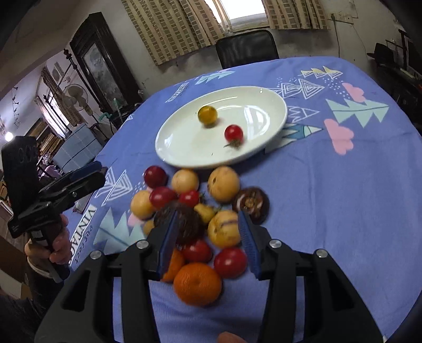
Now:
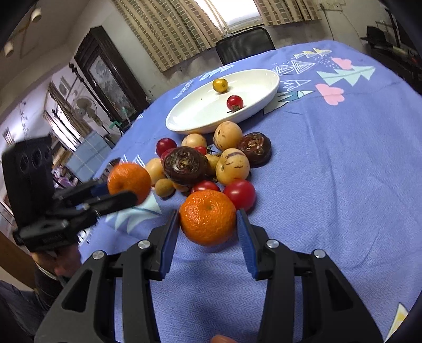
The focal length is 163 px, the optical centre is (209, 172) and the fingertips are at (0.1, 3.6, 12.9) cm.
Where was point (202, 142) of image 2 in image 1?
[194, 184]
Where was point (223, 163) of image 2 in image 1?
[216, 225]
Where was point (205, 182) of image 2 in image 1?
[197, 241]
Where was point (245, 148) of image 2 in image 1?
[242, 207]
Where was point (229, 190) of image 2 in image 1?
[220, 258]
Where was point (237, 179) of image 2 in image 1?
[230, 248]
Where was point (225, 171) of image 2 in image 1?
[218, 237]
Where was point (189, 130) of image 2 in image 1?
[181, 166]
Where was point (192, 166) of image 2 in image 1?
[184, 229]
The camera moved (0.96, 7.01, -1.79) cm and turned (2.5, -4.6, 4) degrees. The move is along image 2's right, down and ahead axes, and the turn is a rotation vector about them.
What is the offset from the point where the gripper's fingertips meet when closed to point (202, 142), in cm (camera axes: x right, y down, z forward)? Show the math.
Match in image 1: (194, 184)
Lens distortion: small
Corrected for the turn = (194, 184) rotated by (-2.5, 4.6, -4) degrees = (208, 192)
Shift in y = 192 − 142 = 50 px
Pixels from centre = 192 − 172 = 20 px
Depth = (focal length × move down − pixels from centre × move ahead) ÷ shift = (163 × 7.01 − 20 × (-1.79)) ÷ 50 = (1142.63 − (-35.8)) ÷ 50 = 1178.43 ÷ 50 = 23.6 cm
Right of the camera = (x − centre x) × depth ÷ focal length = (202 − 209) × 23.6 ÷ 163 = -1.0 cm
Down from the camera = (y − centre y) × depth ÷ focal length = (142 − 172) × 23.6 ÷ 163 = -4.3 cm
From the fingertips = (right, down, depth) − fingertips = (-1.0, -4.3, 23.6) − (0.1, 3.6, 12.9) = (-1.1, -7.9, 10.7) cm
Would closing now pinch that exact spot? no
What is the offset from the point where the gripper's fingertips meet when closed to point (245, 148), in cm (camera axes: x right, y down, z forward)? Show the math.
Match in image 1: (242, 207)
Lens distortion: small
Corrected for the turn = (242, 207) rotated by (-2.5, 4.6, -4) degrees = (259, 212)
Shift in y = 212 − 148 = 64 px
Pixels from centre = 212 − 172 = 40 px
Depth = (focal length × move down − pixels from centre × move ahead) ÷ shift = (163 × 7.01 − 40 × (-1.79)) ÷ 64 = (1142.63 − (-71.6)) ÷ 64 = 1214.23 ÷ 64 = 19.0 cm
Right of the camera = (x − centre x) × depth ÷ focal length = (245 − 209) × 19.0 ÷ 163 = 4.2 cm
Down from the camera = (y − centre y) × depth ÷ focal length = (148 − 172) × 19.0 ÷ 163 = -2.8 cm
From the fingertips = (right, down, depth) − fingertips = (4.2, -2.8, 19.0) − (0.1, 3.6, 12.9) = (4.1, -6.4, 6.1) cm
Would closing now pinch that exact spot? no
